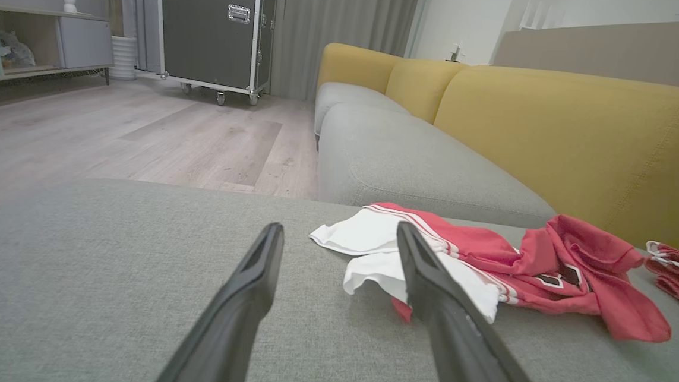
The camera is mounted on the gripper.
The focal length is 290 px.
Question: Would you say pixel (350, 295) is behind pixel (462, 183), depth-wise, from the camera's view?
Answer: no

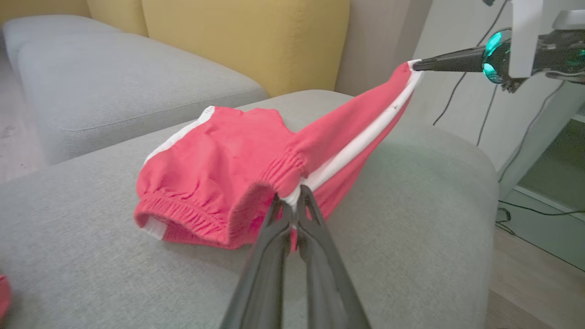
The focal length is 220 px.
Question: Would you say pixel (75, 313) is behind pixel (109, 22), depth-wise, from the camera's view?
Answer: no

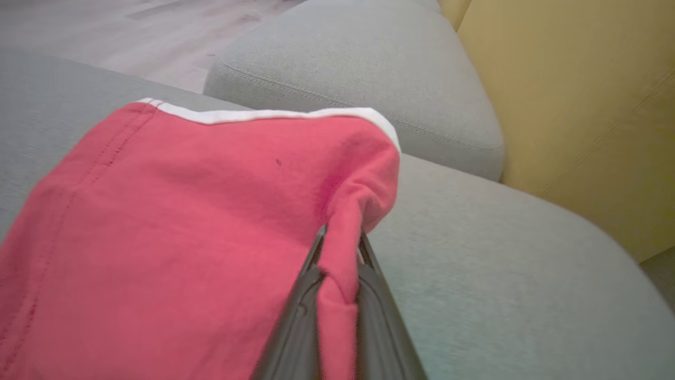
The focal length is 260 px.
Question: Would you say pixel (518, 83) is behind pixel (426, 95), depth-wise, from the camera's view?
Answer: yes

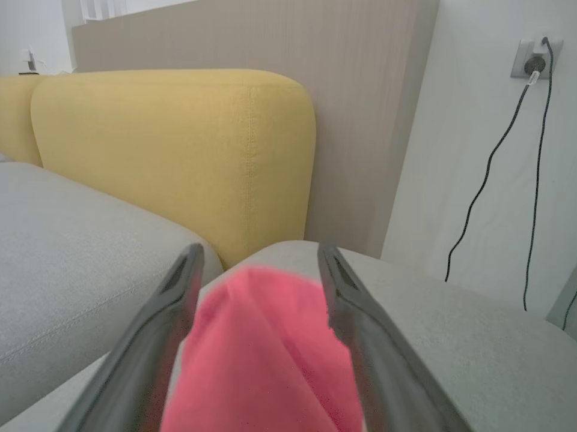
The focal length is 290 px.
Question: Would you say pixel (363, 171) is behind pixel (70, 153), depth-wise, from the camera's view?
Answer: no

